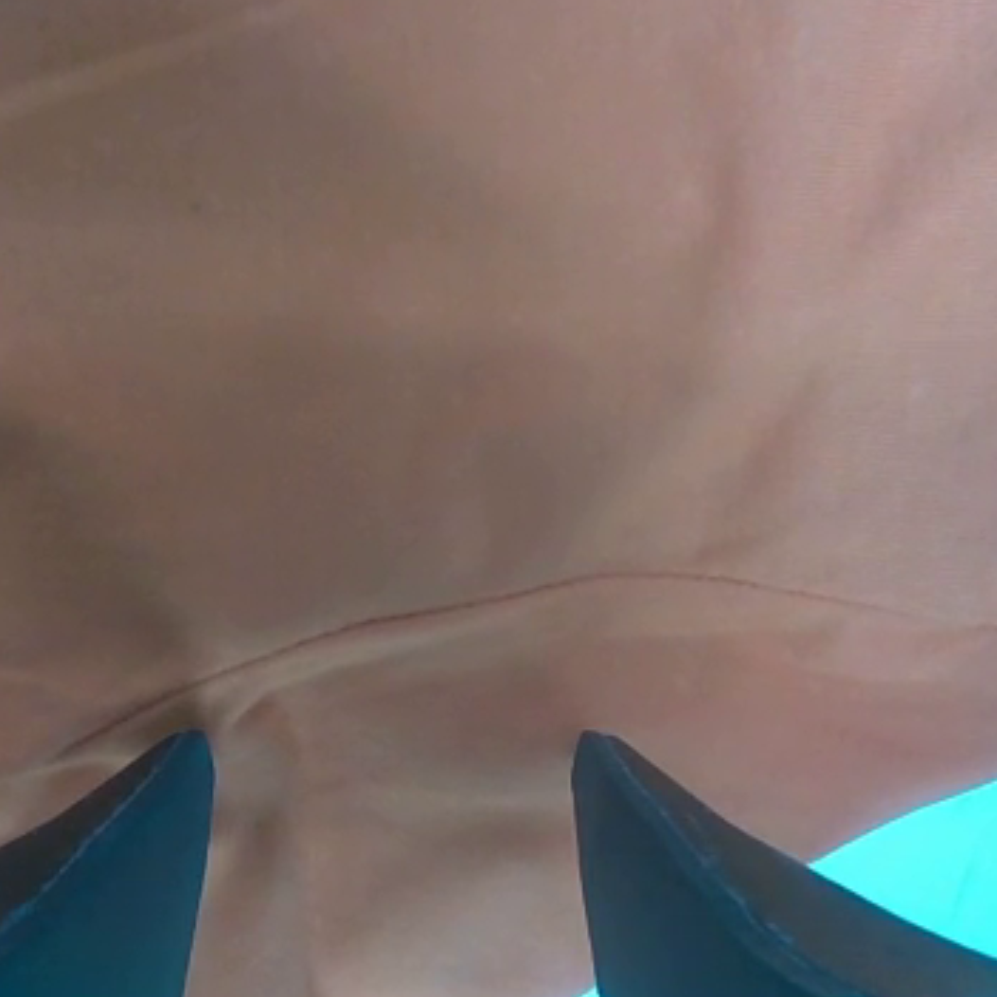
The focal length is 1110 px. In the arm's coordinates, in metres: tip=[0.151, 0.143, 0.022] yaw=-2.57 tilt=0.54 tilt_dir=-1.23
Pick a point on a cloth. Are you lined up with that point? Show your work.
Cloth: at (393, 367)
Where the gripper would land: (371, 736)
Offset right in the picture ~ 0.002 m
Offset up in the picture ~ 0.052 m
Picture right, in the arm's axes = (cos(yaw), sin(yaw)) = (cos(-2.57), sin(-2.57)) = (-0.841, -0.541)
Picture up, in the arm's axes = (-sin(yaw), cos(yaw)) = (0.541, -0.841)
Move = offset right * picture right + offset up * picture up = 0.002 * (-0.841, -0.541) + 0.052 * (0.541, -0.841) = (0.026, -0.045) m
Goal = tip + move = (0.151, 0.143) + (0.026, -0.045) = (0.177, 0.098) m
Distance to move = sqrt(0.026**2 + (-0.045)**2) = 0.052 m
Lined up (within 0.02 m)? 0.052 >= 0.02, so no
